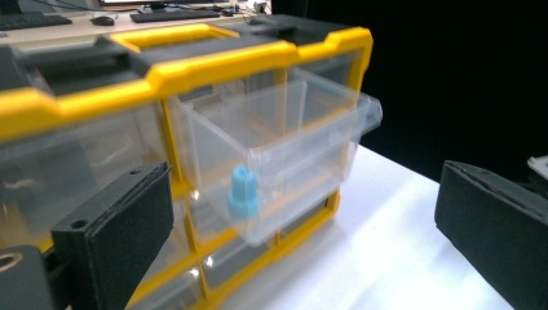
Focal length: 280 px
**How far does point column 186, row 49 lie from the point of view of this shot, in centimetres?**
23.2 cm

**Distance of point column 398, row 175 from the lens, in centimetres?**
60.4 cm

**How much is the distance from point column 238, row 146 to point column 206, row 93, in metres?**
0.103 m

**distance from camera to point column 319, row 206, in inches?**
18.4 in

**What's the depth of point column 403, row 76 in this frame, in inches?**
48.2 in

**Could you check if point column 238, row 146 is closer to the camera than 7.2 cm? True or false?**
False

